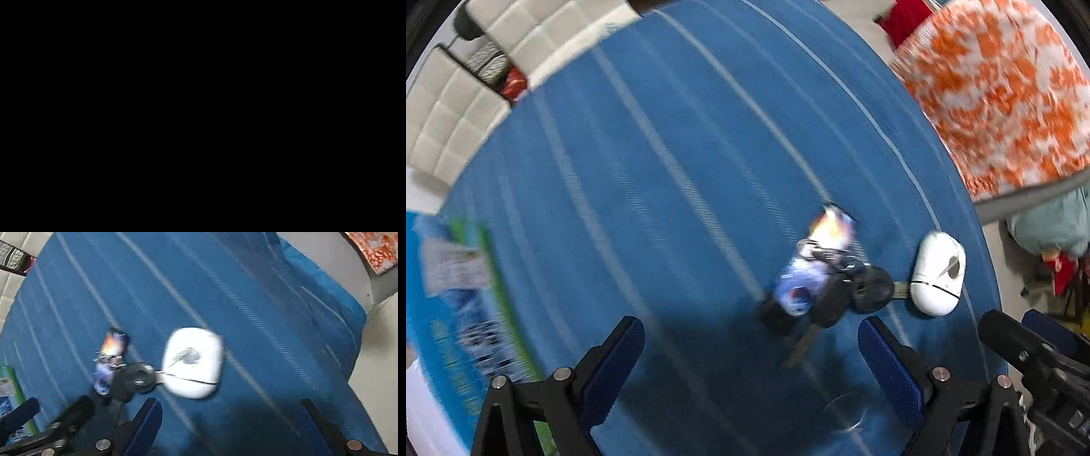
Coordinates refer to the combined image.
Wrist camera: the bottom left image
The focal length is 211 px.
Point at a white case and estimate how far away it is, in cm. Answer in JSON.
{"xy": [194, 366], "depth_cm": 16.0}
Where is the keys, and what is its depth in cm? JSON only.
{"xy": [134, 380], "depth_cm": 18.2}
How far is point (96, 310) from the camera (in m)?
0.200
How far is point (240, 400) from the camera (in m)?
0.174
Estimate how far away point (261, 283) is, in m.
0.184
